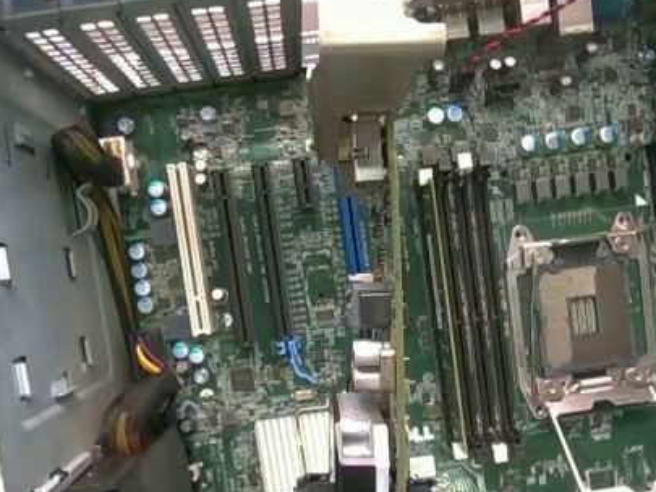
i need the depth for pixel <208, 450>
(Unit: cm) 32.5cm
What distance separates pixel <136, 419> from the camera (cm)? 25.7cm
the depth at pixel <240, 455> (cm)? 32.6cm
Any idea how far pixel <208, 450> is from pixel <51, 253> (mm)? 136mm
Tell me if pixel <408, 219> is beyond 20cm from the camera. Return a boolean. true
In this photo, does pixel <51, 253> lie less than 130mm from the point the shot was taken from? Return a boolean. false
